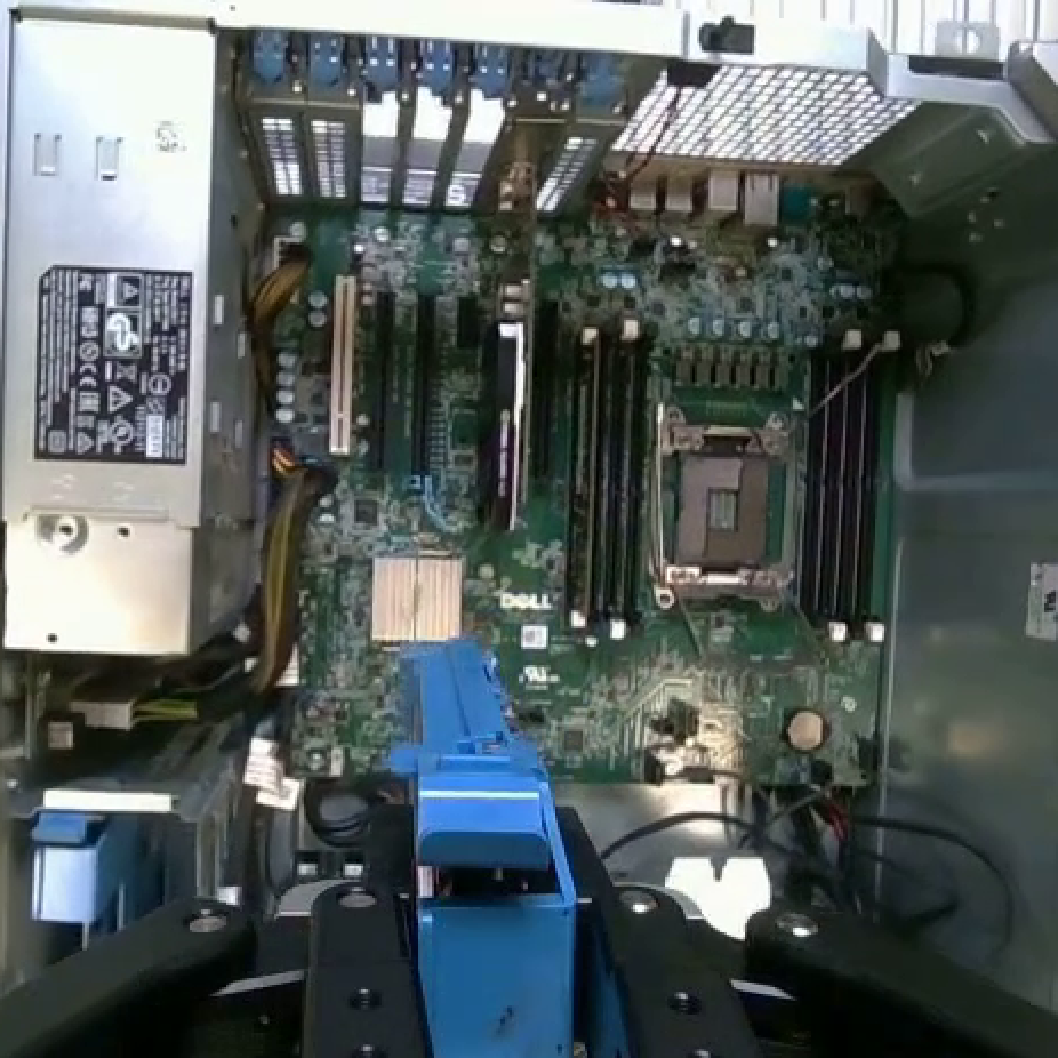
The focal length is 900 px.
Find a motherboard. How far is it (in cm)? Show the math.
Pixel: (608, 458)
Opposite edges: (576, 780), (586, 222)
Apparent span = √((586 - 576)² + (780 - 222)²) = 558 px
Real span ≈ 28.6 cm
Distance from the camera = focal length × real span / apparent span = 900 × 28.6 / 558 = 46.1 cm
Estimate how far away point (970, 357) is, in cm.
41.7
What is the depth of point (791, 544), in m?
0.468
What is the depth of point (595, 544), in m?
0.454
